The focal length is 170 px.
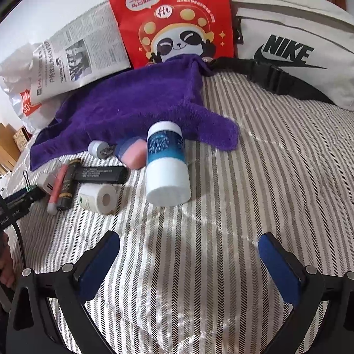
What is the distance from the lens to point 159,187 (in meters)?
0.12

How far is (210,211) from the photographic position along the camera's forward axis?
13.3cm

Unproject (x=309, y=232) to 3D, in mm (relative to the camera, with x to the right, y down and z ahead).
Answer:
(107, 44, 98)

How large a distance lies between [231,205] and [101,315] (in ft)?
0.50

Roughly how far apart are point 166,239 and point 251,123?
0.16 m

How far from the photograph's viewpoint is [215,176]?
15.0 centimetres

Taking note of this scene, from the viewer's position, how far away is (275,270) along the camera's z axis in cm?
7.2

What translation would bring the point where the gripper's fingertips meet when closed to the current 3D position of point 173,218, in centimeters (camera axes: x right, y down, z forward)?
(-1.3, -0.9, 1.1)

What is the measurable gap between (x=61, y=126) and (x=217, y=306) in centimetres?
41.2

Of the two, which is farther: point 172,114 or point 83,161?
point 83,161

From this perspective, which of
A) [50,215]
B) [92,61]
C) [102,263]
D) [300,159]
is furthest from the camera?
[92,61]

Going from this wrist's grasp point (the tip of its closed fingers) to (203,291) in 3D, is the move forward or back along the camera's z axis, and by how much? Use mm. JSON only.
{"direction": "back", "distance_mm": 29}

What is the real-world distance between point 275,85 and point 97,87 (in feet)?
1.25

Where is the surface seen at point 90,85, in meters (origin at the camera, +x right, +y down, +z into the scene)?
(-0.222, -0.232, 0.336)

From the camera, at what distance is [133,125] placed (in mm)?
186

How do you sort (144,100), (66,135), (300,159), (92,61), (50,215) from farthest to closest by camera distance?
(92,61) > (144,100) > (66,135) > (50,215) > (300,159)

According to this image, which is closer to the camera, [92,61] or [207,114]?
[207,114]

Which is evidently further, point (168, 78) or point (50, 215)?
point (168, 78)

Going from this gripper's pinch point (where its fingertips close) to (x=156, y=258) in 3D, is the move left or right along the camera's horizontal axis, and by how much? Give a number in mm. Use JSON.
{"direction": "left", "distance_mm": 27}

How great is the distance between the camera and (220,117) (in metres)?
0.16

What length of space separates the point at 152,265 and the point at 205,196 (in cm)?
7.3

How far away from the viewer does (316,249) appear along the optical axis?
89mm

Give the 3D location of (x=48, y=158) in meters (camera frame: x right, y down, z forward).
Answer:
(-0.255, -0.040, 0.256)

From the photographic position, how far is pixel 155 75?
0.30m

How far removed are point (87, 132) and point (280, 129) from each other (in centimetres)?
24.8

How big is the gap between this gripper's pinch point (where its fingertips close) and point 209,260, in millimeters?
27

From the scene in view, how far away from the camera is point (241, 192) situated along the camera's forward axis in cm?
13.5
